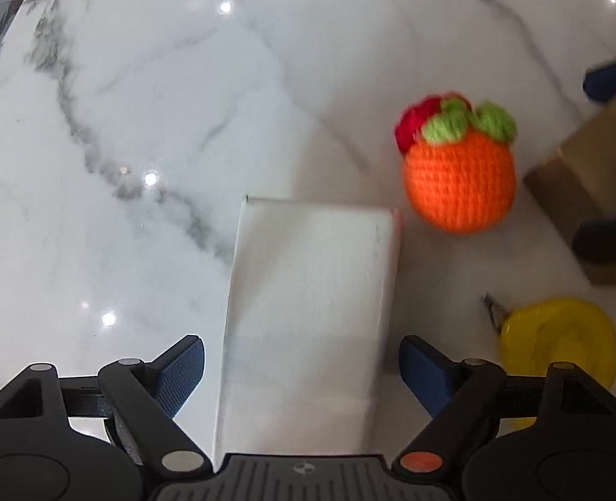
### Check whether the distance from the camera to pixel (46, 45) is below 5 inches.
No.

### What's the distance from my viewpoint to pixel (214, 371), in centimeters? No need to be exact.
18

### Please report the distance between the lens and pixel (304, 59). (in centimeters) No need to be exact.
18

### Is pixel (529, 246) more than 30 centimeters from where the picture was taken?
No.

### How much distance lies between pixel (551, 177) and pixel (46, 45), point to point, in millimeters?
323

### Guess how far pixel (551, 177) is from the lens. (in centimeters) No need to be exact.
13

